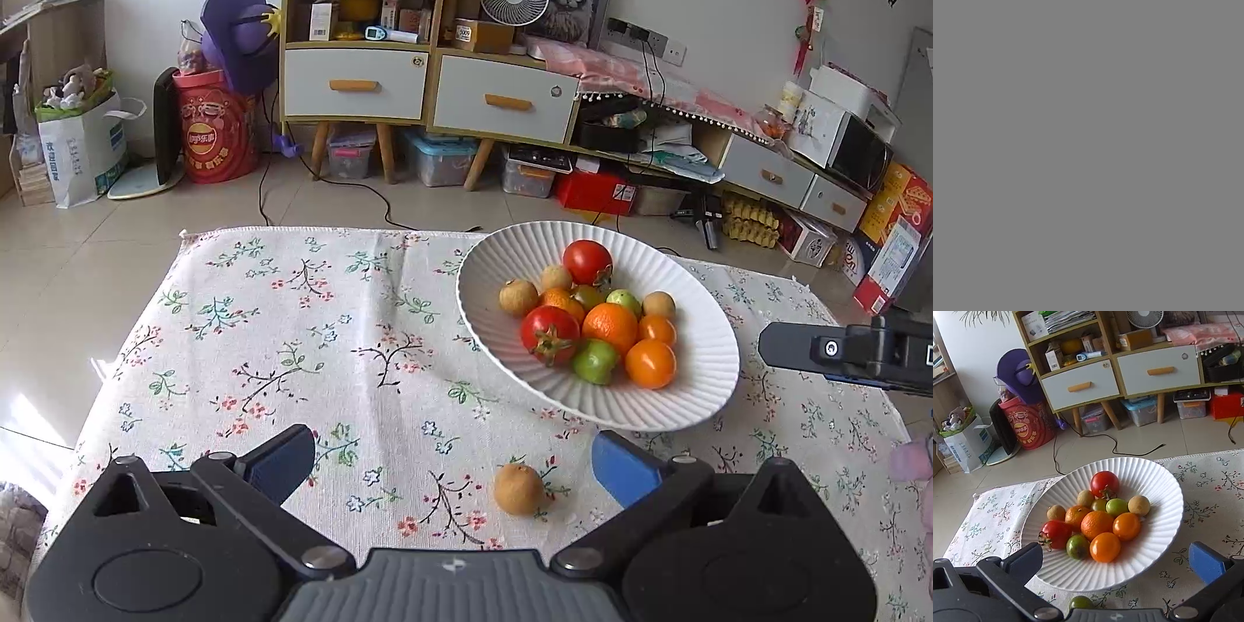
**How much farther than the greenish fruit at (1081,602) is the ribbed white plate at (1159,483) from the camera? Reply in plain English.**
The ribbed white plate at (1159,483) is 7.6 centimeters farther back.

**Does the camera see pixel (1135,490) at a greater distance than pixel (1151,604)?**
yes

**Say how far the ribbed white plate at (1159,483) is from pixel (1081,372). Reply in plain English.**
Looks like 90.2 centimeters.

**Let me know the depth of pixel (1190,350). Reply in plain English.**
86.9 centimeters or so.

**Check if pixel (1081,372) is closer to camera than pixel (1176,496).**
no

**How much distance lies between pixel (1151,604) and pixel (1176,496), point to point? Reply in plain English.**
Roughly 12.0 centimeters.

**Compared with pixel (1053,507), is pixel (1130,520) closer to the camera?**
yes

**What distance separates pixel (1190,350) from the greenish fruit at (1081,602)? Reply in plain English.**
They're about 102.4 centimeters apart.

